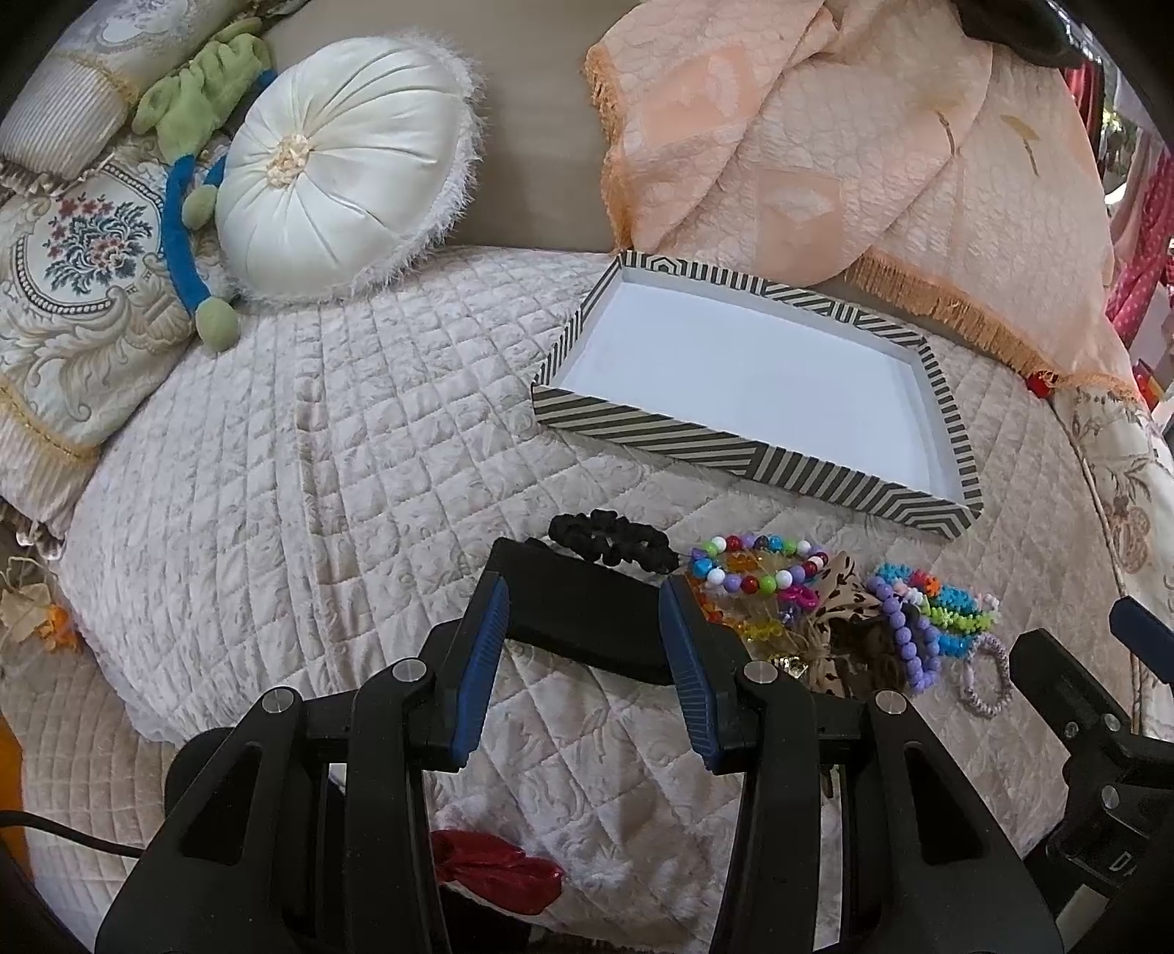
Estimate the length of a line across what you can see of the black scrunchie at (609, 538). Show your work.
True span ≈ 6.6 cm
Edge pixels: (548, 529), (670, 547)
Span in the image = √((670 - 548)² + (547 - 529)²) = 123 px
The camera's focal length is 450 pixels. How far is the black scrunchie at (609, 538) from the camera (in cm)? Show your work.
Depth = focal length · true span / span in the image = 450 · 6.6 / 123 = 24.1 cm
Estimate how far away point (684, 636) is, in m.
0.093
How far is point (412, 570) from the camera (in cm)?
24.0
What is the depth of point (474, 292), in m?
0.436
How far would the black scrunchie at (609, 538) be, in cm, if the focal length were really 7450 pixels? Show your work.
Depth = focal length · true span / span in the image = 7450 · 6.6 / 123 = 399.8 cm
